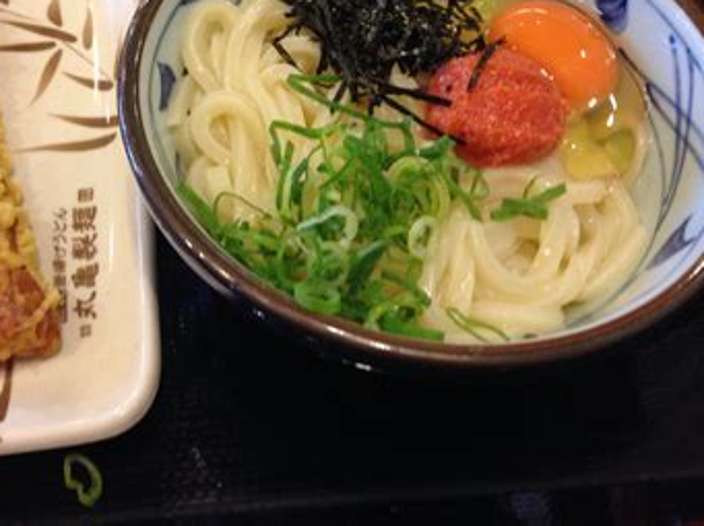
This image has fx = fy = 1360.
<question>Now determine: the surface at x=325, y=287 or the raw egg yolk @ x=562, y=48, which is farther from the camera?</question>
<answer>The raw egg yolk @ x=562, y=48 is farther.</answer>
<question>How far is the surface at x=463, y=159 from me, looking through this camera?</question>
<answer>It's roughly 376 millimeters from the lens.</answer>
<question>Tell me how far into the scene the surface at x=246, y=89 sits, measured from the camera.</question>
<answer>I'd say 387 millimeters.</answer>
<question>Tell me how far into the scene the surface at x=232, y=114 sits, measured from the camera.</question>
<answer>Its depth is about 377 millimeters.</answer>
